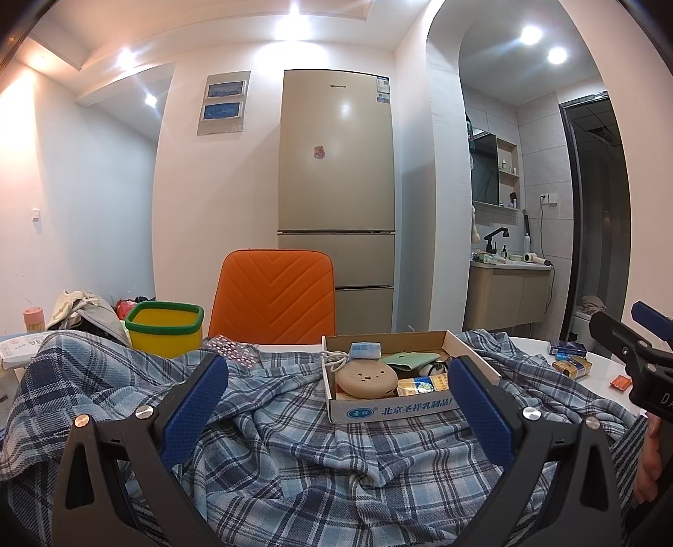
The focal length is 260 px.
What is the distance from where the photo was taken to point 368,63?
146.5 centimetres

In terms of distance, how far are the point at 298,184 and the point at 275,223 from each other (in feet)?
1.786

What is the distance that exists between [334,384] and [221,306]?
1.656ft

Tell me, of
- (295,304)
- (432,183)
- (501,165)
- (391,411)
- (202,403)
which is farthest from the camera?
(501,165)

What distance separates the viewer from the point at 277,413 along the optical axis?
29.5cm

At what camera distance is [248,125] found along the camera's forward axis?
143.0 centimetres

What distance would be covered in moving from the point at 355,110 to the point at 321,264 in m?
0.813

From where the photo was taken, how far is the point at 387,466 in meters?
0.198

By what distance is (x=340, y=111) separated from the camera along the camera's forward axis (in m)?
1.032

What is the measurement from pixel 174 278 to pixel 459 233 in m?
1.757

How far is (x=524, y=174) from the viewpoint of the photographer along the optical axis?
175.6 centimetres

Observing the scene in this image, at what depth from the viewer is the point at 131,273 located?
2.494 meters

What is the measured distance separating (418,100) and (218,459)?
1749 mm

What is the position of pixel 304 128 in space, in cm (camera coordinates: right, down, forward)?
(-14.2, -63.7, 102.2)

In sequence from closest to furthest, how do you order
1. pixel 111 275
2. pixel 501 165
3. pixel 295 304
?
1. pixel 295 304
2. pixel 501 165
3. pixel 111 275

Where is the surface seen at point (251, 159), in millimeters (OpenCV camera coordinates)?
(-531, -712, 1469)

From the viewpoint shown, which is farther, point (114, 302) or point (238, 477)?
point (114, 302)

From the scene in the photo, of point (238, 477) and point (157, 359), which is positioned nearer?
point (238, 477)

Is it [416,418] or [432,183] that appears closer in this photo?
[416,418]

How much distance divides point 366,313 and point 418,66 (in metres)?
1.508

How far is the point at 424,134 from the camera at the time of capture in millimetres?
1280

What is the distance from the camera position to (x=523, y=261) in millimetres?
1663

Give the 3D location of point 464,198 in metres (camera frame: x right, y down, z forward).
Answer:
(0.690, -0.406, 1.259)
